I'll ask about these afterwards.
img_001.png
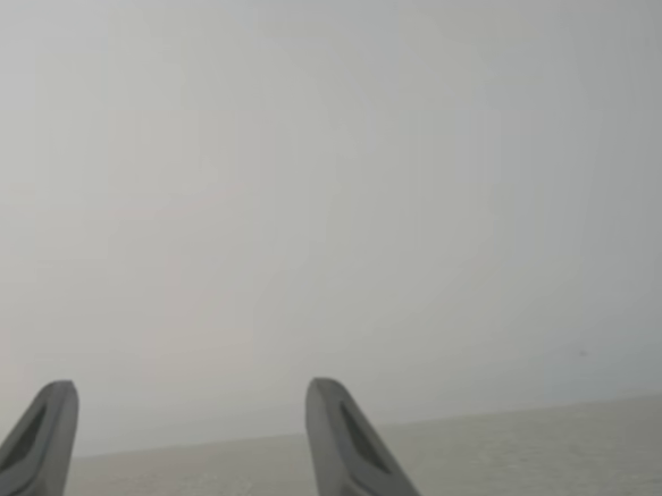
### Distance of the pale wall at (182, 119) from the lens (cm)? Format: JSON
{"estimate_cm": 46.8}

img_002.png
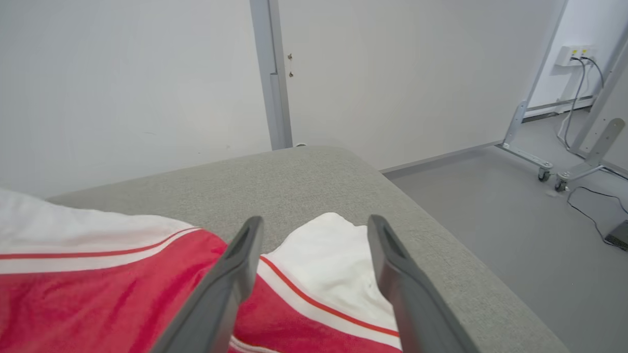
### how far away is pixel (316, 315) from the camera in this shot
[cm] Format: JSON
{"estimate_cm": 18.7}

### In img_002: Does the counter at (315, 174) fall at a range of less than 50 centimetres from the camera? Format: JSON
{"estimate": true}

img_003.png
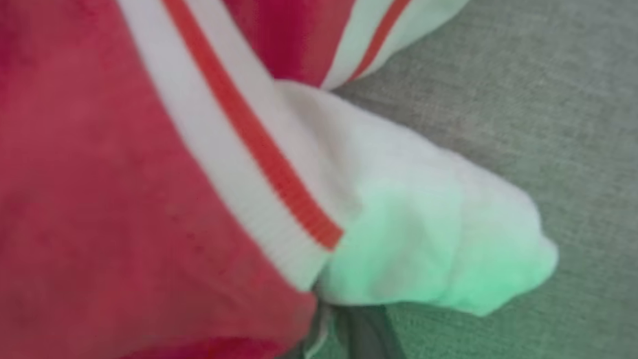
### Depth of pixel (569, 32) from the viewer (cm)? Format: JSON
{"estimate_cm": 8.3}

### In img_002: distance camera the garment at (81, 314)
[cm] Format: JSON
{"estimate_cm": 18.3}

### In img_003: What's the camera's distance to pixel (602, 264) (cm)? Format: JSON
{"estimate_cm": 8.8}

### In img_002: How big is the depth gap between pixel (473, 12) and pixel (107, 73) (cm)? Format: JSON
{"estimate_cm": 29.4}

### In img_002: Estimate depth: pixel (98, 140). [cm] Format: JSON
{"estimate_cm": 46.7}

